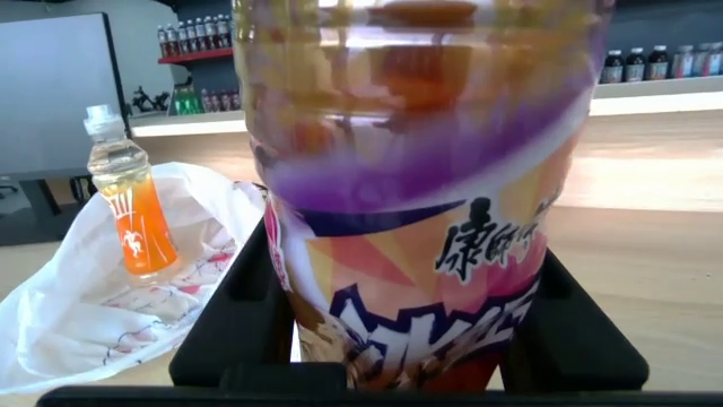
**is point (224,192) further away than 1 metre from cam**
no

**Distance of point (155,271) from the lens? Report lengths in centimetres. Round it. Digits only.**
50

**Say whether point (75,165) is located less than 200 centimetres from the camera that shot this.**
yes

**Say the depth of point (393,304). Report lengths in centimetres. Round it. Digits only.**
7

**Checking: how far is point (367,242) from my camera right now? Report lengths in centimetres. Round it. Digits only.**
6

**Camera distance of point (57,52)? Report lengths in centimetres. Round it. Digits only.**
67

